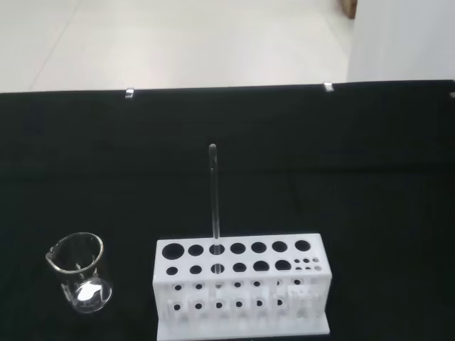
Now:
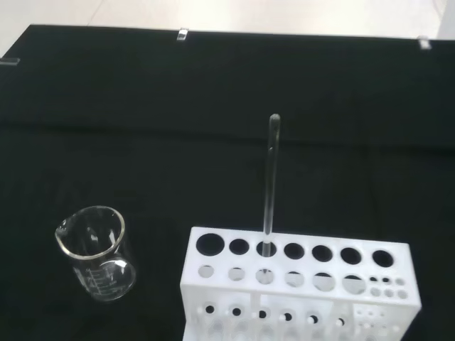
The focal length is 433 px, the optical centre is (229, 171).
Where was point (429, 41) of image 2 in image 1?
[331, 85]
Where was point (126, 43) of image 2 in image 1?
[80, 103]
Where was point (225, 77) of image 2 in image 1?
[170, 125]
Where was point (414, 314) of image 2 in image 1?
[329, 283]
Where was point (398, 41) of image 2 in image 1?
[308, 86]
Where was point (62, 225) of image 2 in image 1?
[50, 251]
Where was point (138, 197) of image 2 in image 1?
[107, 228]
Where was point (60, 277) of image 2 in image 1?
[47, 299]
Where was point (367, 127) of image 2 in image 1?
[289, 155]
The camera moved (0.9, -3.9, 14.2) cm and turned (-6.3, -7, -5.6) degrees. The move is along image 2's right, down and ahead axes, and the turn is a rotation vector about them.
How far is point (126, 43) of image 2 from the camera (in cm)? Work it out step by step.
In image 1: (80, 103)
Lens distortion: small
Without the rotation = (80, 103) rotated by (6.3, 7, 5.6) degrees = (144, 45)
Shift in x = 144 - 126 = 18 px
Pixels from centre = 144 - 229 = -85 px
Depth = (focal length * move right - pixels from centre * move ahead) / shift = (433 * 0.9 - (-85) * 14.2) / 18 = (389.7 - (-1207)) / 18 = 1596.7 / 18 = 88.7 cm
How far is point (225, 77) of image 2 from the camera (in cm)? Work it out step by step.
In image 1: (170, 125)
Lens distortion: small
Without the rotation = (170, 125) rotated by (6.3, 7, 5.6) degrees = (230, 74)
Shift in x = 230 - 225 = 5 px, too small to triangulate
Estimated depth ~ 82.0 cm
